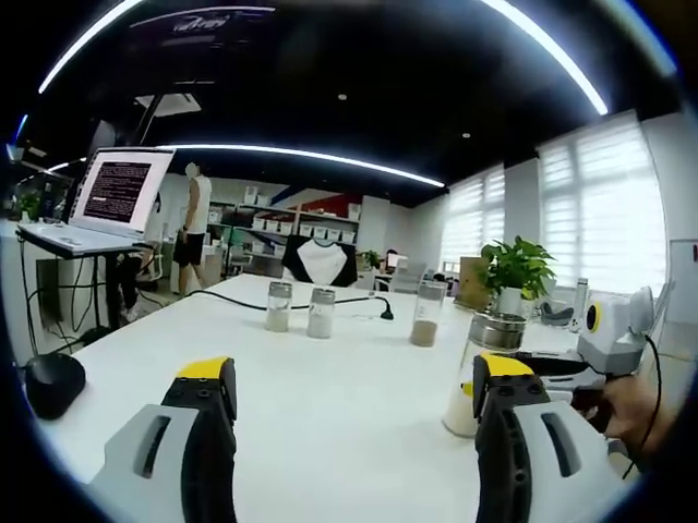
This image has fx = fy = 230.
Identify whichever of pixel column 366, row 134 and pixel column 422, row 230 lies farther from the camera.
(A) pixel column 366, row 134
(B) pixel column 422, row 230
(B)
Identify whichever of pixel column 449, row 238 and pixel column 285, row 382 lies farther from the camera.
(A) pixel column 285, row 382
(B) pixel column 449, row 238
(B)
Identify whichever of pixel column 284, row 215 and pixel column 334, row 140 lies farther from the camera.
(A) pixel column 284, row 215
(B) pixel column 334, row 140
(A)
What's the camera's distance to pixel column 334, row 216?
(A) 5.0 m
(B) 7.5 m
(A)
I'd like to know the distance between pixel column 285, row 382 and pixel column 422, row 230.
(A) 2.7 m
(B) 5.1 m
(B)
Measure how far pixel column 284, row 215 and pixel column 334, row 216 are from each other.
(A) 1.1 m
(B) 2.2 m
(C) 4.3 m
(A)
